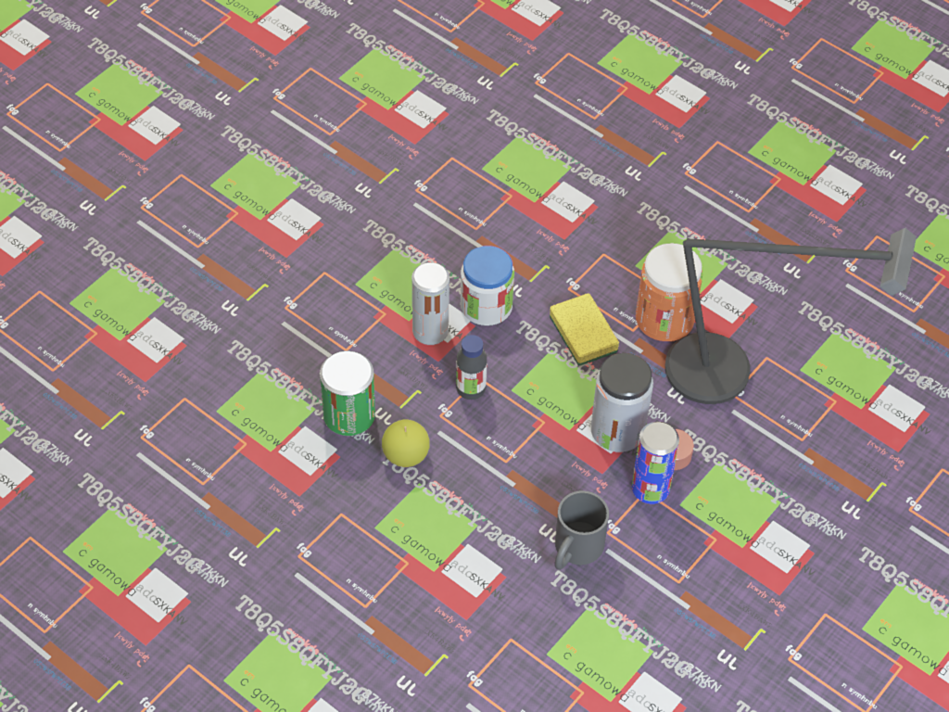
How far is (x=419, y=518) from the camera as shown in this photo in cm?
268.5

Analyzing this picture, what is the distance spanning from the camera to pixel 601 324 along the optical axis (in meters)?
2.85

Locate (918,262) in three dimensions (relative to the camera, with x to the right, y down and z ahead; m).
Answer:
(0.674, -0.141, 2.965)

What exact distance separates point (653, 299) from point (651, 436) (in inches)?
10.39

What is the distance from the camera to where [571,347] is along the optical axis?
2840mm

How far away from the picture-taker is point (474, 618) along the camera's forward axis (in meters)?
2.60

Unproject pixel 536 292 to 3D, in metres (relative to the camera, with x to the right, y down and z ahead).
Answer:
(0.092, -0.095, 2.917)

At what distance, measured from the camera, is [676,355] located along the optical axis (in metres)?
2.83

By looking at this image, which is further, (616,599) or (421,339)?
(421,339)

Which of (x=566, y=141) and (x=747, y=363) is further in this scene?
(x=566, y=141)

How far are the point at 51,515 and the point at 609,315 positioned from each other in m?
0.86

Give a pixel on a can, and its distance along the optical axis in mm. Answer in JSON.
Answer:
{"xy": [430, 303], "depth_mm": 2771}

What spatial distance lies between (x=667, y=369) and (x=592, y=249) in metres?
0.25

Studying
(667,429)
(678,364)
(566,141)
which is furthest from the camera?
(566,141)

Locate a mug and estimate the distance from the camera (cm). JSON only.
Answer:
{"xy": [580, 528], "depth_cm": 267.6}

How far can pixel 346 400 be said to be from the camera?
105.72 inches

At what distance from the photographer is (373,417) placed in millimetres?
2767

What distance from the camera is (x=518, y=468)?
273.5 cm

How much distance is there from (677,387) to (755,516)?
22.9cm
